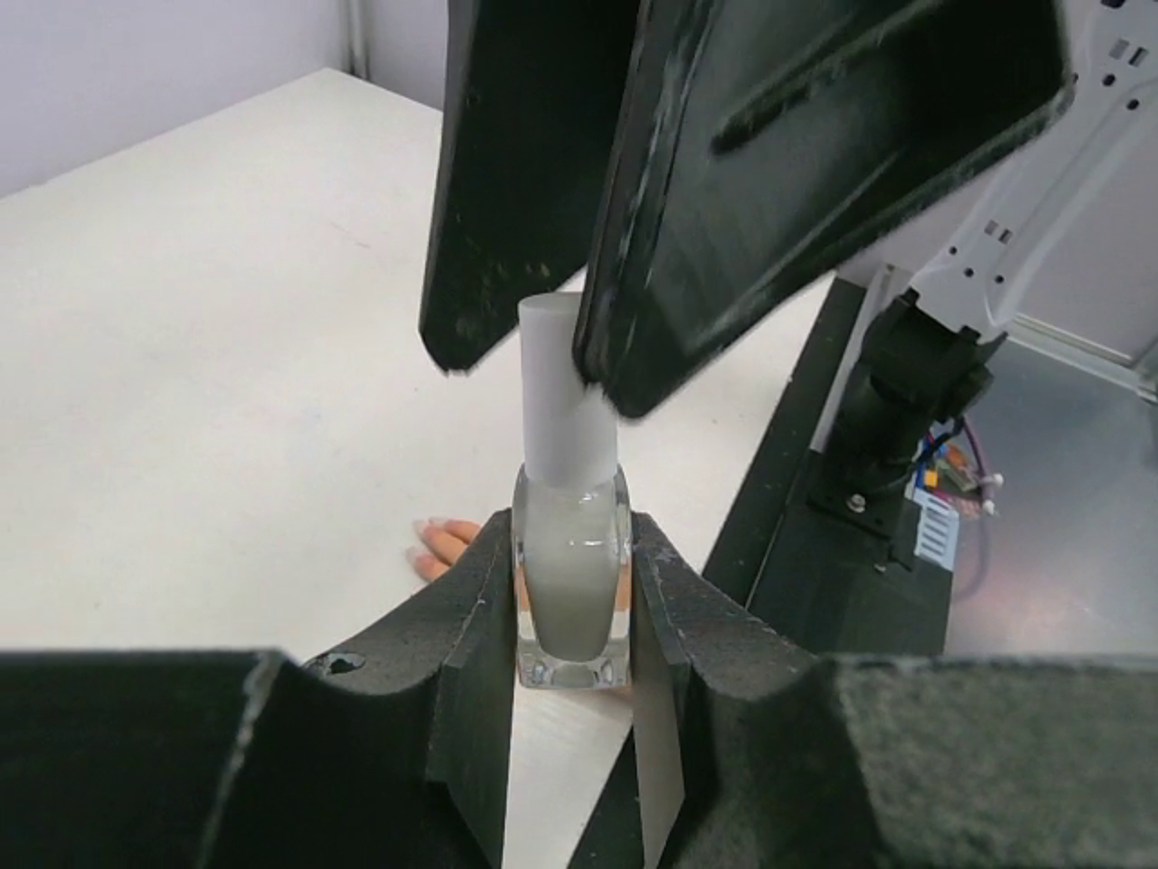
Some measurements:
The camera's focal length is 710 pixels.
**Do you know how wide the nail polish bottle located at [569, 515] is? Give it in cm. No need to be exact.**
For the nail polish bottle located at [569, 515], the width is 2 cm.

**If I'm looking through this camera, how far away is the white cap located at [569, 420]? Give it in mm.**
The white cap located at [569, 420] lies at roughly 117 mm from the camera.

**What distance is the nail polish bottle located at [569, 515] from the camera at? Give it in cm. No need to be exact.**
The camera sees the nail polish bottle located at [569, 515] at a depth of 12 cm.

